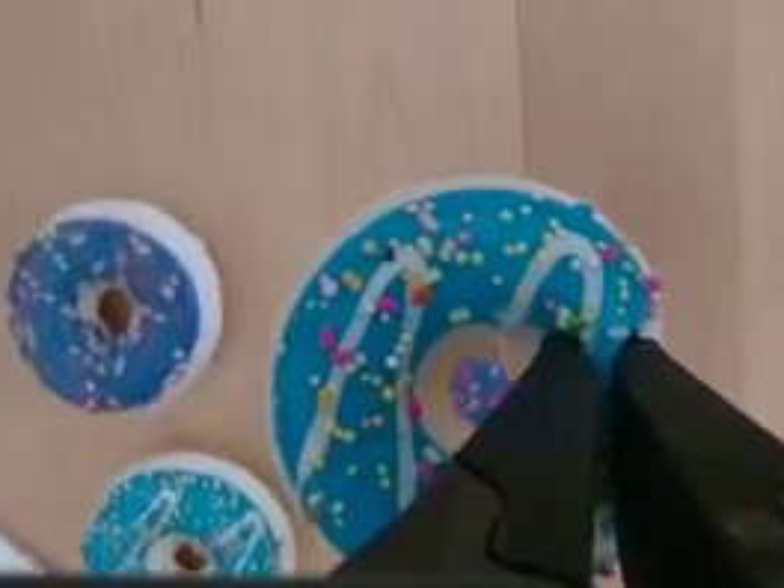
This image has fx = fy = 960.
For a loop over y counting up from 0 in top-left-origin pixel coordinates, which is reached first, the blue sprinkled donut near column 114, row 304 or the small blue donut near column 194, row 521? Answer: the blue sprinkled donut
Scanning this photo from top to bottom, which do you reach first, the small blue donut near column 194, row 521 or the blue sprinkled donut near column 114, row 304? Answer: the blue sprinkled donut
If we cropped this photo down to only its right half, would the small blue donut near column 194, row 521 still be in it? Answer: no
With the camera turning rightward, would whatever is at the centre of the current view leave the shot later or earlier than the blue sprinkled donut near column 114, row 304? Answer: later
